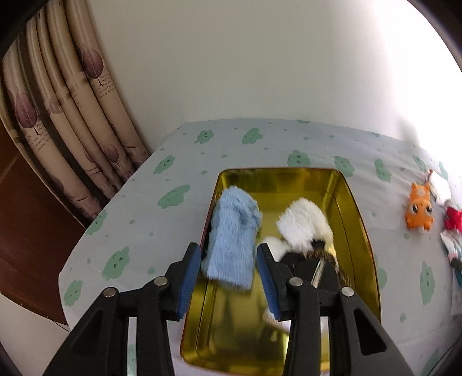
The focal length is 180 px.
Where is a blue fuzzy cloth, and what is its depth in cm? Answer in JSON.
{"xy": [228, 263], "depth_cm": 15.9}
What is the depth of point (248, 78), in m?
0.366
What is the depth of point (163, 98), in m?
0.488
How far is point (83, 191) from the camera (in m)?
0.483
